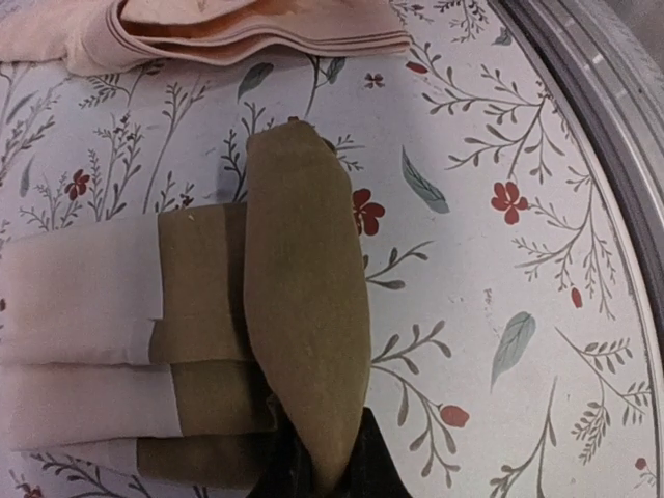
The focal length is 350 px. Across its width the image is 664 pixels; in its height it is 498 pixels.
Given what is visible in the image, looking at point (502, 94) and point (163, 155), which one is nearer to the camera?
point (163, 155)

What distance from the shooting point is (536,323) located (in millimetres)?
114

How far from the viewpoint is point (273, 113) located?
14.1cm

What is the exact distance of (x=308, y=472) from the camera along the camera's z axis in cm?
6.8

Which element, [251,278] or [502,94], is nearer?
[251,278]

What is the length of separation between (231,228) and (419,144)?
8.2 cm

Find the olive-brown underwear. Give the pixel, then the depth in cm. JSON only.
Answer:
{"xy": [208, 332], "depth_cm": 9.8}

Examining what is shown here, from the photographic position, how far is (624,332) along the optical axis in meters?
0.113

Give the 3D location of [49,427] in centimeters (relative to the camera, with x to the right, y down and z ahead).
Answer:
(-9.5, 6.2, 8.2)

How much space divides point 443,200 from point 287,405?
3.65 inches

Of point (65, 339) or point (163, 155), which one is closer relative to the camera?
point (65, 339)

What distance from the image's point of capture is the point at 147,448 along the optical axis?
0.091 meters

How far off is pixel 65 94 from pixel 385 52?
0.574ft

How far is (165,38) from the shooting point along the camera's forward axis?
0.127 meters

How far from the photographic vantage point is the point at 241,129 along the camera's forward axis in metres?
0.138

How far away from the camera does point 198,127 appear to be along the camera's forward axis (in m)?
0.138

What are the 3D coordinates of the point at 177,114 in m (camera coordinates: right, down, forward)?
(-0.067, -0.058, 0.141)

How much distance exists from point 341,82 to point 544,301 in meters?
0.126
